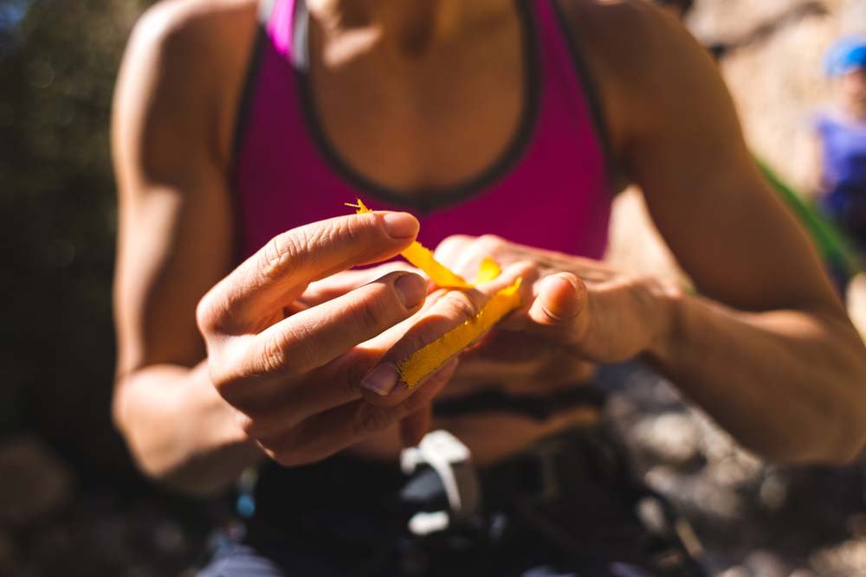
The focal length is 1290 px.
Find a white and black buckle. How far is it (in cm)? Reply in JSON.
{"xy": [449, 477], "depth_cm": 66.5}
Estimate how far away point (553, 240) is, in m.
0.742
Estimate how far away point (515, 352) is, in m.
0.606
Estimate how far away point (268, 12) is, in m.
0.741
